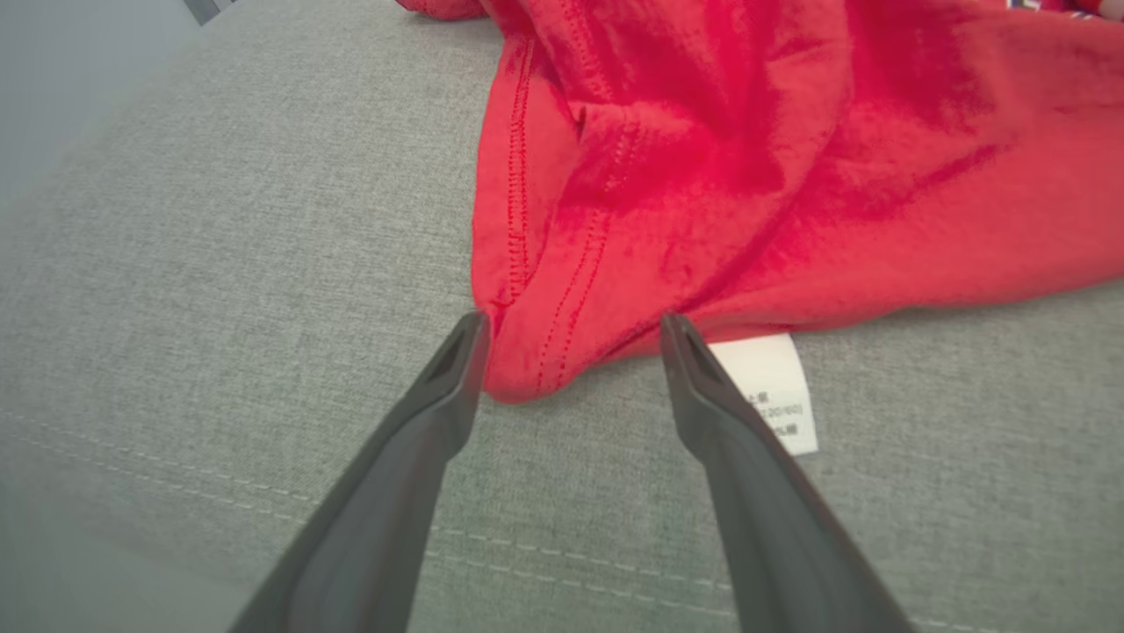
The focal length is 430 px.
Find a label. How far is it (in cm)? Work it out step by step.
Location: (773, 388)
Opposite edges: (747, 339), (817, 439)
Apparent size = √((817 − 747)² + (439 − 339)²) = 122 px
Real size ≈ 2.9 cm
Distance from the camera = focal length × real size ÷ apparent size = 430 × 2.9 ÷ 122 = 10.2 cm
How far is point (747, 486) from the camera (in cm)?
6.7
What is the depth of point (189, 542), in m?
0.111
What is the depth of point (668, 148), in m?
0.127
